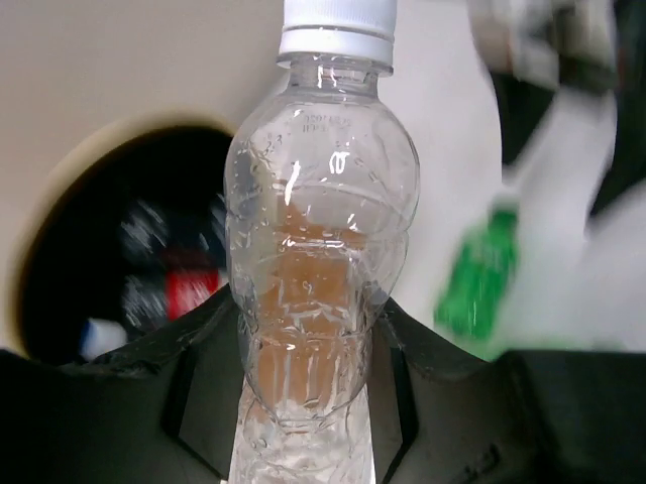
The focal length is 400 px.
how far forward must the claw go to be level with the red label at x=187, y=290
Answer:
12.8 centimeters.
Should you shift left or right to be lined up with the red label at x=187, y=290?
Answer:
Left.
